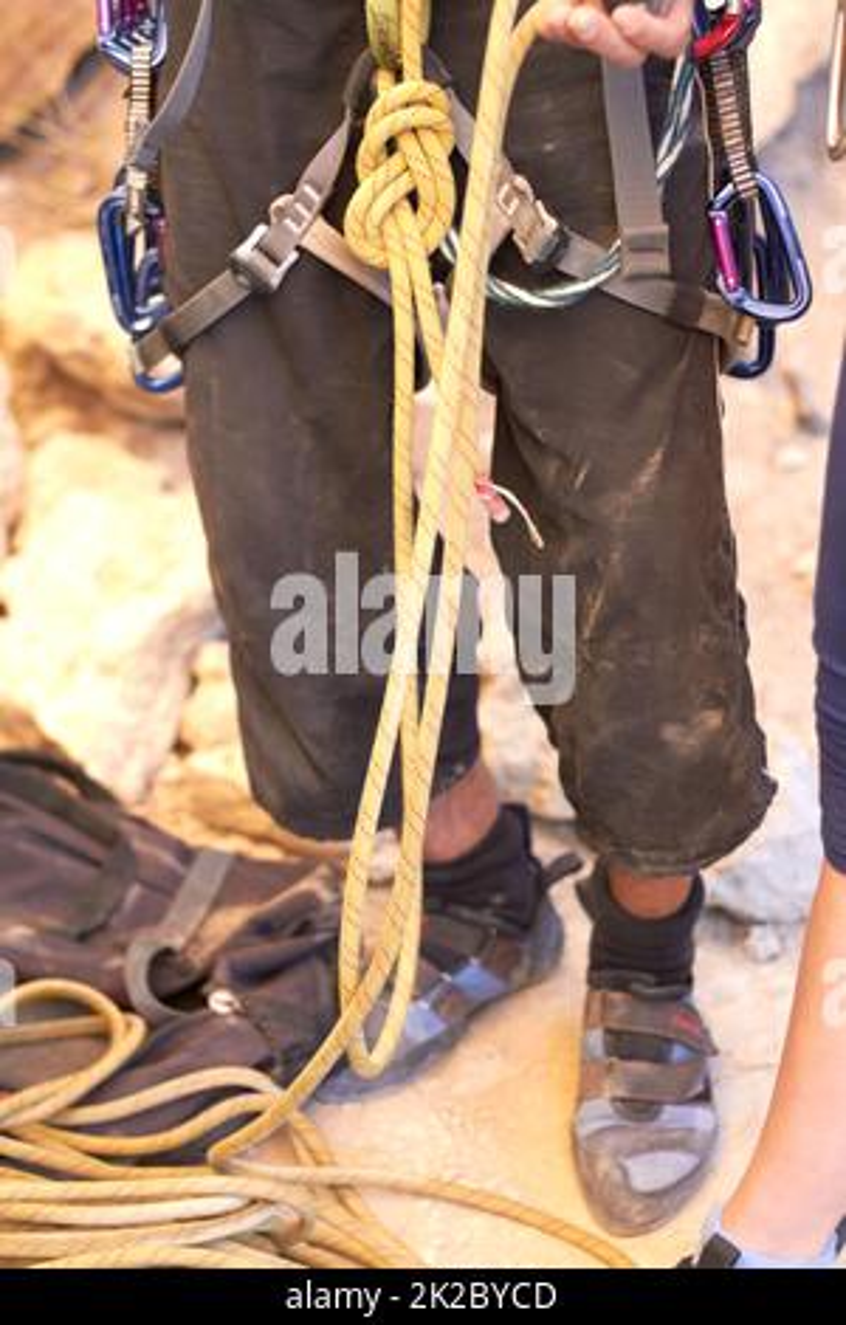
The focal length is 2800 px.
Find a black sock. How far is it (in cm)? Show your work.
Position in the image: (638, 940)
Edges: (593, 926), (695, 957)
Span in the image = sqrt((695 - 593)**2 + (957 - 926)**2) = 107 px
True span ~ 7.7 cm
Depth = focal length * true span / span in the image = 2800 * 7.7 / 107 = 201.5 cm
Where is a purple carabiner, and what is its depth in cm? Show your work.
Position in the image: (774, 257)
Edges: (734, 184), (779, 322)
Span in the image = sqrt((779 - 734)**2 + (322 - 184)**2) = 145 px
True span ~ 9.0 cm
Depth = focal length * true span / span in the image = 2800 * 9.0 / 145 = 173.8 cm
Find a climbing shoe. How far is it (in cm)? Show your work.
Position in the image: (472, 948)
Edges: (342, 1100), (528, 818)
Span in the image = sqrt((528 - 342)**2 + (1100 - 818)**2) = 338 px
True span ~ 25.8 cm
Depth = focal length * true span / span in the image = 2800 * 25.8 / 338 = 213.7 cm
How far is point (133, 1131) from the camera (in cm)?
198.6
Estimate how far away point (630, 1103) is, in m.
2.004
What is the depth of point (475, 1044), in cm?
212.6
